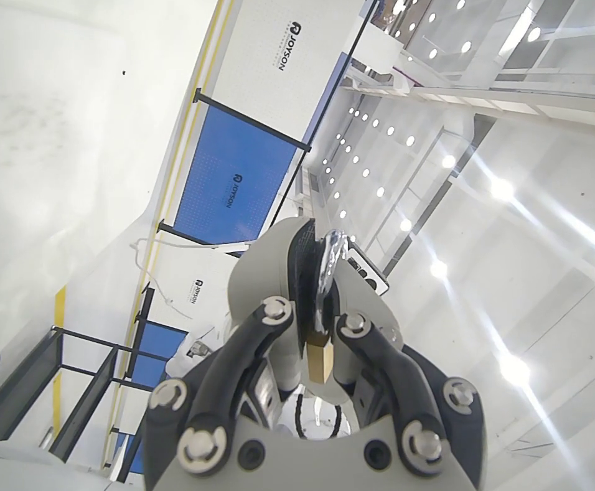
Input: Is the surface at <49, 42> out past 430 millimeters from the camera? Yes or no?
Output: no
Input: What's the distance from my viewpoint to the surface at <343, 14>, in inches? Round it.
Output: Estimated at 93 inches.
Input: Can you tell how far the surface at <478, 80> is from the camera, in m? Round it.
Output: Approximately 5.01 meters.
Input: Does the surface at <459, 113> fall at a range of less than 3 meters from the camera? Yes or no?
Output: no
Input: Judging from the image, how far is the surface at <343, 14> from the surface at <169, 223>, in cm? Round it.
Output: It's about 274 centimeters.
